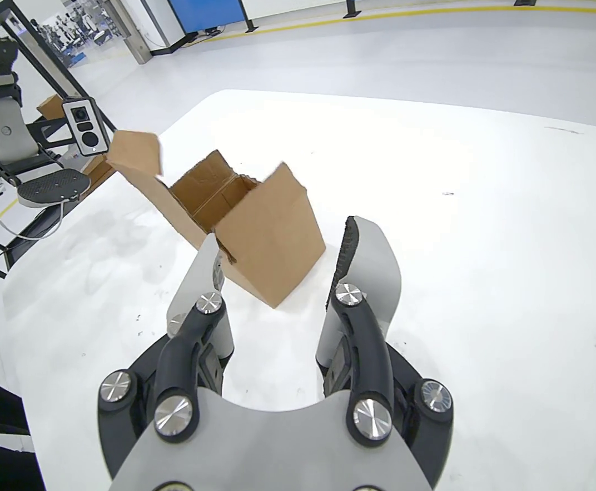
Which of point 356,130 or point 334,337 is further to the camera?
point 356,130

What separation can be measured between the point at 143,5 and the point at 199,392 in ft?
15.219

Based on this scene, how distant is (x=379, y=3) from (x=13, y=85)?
3.040m

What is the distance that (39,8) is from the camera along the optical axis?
3.263 meters

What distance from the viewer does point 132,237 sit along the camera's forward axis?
382mm

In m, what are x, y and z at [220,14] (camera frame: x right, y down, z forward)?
(-0.920, -2.721, 3.034)

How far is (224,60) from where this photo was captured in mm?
2640

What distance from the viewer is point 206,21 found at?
10.506 feet

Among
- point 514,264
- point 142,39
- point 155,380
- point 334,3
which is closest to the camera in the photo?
point 155,380

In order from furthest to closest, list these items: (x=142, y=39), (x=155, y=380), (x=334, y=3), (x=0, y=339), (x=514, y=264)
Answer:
(x=142, y=39)
(x=334, y=3)
(x=0, y=339)
(x=514, y=264)
(x=155, y=380)

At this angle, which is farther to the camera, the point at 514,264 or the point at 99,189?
the point at 99,189

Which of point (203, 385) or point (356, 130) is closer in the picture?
point (203, 385)

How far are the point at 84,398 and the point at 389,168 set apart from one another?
0.397 m

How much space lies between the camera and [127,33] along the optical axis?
3.350 metres

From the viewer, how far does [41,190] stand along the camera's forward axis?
0.230 metres

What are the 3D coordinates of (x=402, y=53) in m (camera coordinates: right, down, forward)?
(0.675, -1.247, 1.716)

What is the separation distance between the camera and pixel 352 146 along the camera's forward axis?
355 mm

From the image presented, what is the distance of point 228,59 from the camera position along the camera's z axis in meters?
2.619

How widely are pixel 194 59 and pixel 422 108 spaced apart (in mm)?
3582

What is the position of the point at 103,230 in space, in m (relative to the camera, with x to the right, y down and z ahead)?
(-0.311, -0.022, 0.419)

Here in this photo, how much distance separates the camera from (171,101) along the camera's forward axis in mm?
2404

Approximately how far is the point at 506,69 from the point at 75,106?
1.846 m

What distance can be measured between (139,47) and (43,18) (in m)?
1.495
